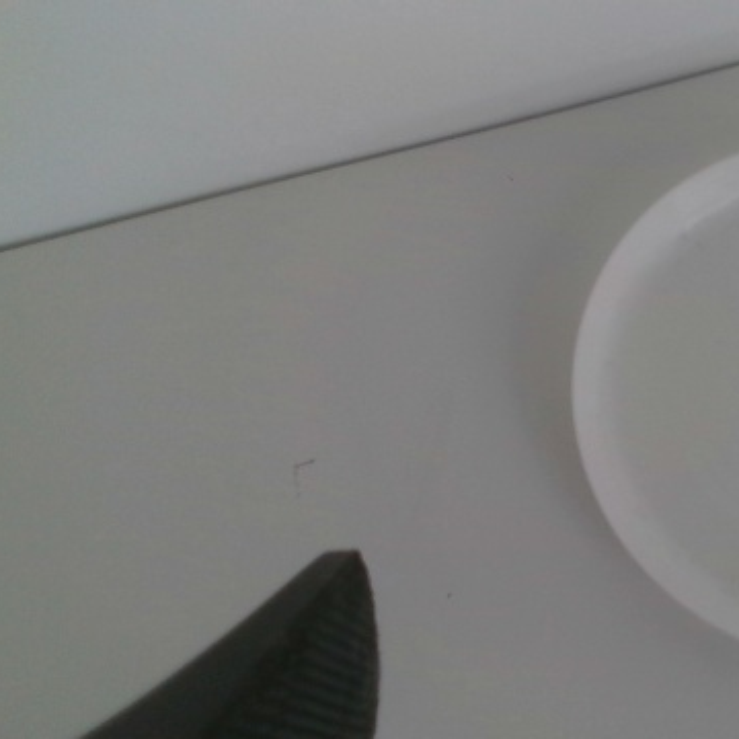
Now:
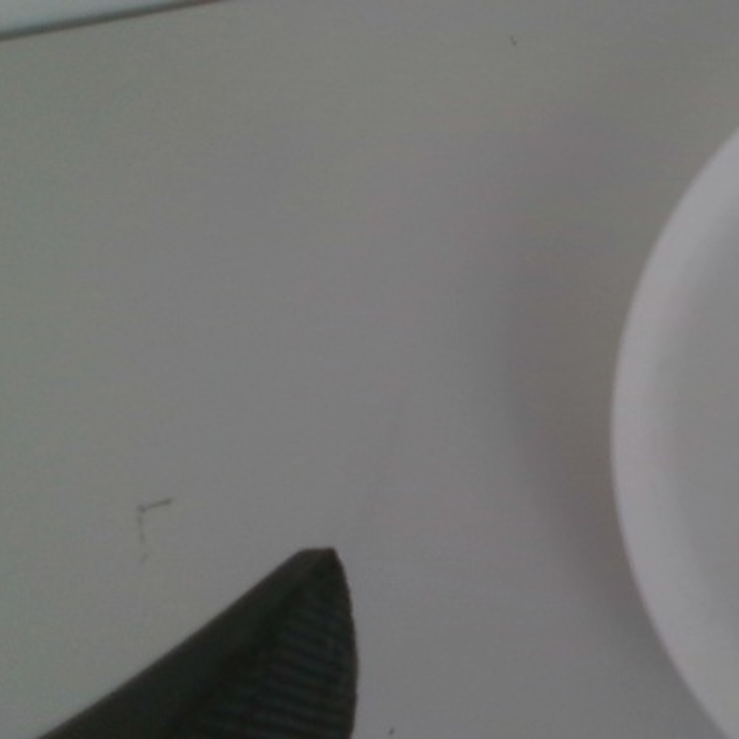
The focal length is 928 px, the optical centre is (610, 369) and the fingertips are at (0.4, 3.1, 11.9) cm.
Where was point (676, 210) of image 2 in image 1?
[606, 268]
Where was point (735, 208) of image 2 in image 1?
[647, 266]
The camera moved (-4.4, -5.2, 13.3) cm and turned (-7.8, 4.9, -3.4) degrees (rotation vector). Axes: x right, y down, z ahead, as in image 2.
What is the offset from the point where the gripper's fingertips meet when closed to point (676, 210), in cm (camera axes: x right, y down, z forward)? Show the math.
Match in image 1: (606, 268)
Lens distortion: small
With the camera's turn undone = (606, 268) rotated by (7.8, -4.9, 3.4) degrees = (535, 134)
Parallax in x = 535 - 676 = -141 px
Pixels from centre = 535 - 610 = -75 px
Depth = (focal length · move right - pixels from centre · move ahead) / parallax = (928 · (-4.4) - (-75) · 13.3) / (-141) = (-4083.2 - (-997.5)) / (-141) = -3085.7 / (-141) = 21.9 cm
Right of the camera = (x - centre x) · depth / focal length = (676 - 610) · 21.9 / 928 = 1.6 cm
Down from the camera = (y - centre y) · depth / focal length = (210 - 369) · 21.9 / 928 = -3.8 cm
Offset = (right, down, depth) - fingertips = (1.6, -3.8, 21.9) - (0.4, 3.1, 11.9) = (1.2, -6.9, 10.0) cm
Between the fingers? no
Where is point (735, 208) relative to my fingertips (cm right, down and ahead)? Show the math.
Match in image 1: (647, 266)
Lens distortion: small
With the camera's turn undone = (647, 266) rotated by (7.8, -4.9, 3.4) degrees = (577, 135)
Parallax in x = 577 - 735 = -158 px
Pixels from centre = 577 - 610 = -33 px
Depth = (focal length · move right - pixels from centre · move ahead) / parallax = (928 · (-4.4) - (-33) · 13.3) / (-158) = (-4083.2 - (-438.9)) / (-158) = -3644.3 / (-158) = 23.1 cm
Right of the camera = (x - centre x) · depth / focal length = (735 - 610) · 23.1 / 928 = 3.1 cm
Down from the camera = (y - centre y) · depth / focal length = (208 - 369) · 23.1 / 928 = -4.0 cm
Offset = (right, down, depth) - fingertips = (3.1, -4.0, 23.1) - (0.4, 3.1, 11.9) = (2.7, -7.1, 11.2) cm
Between the fingers? no
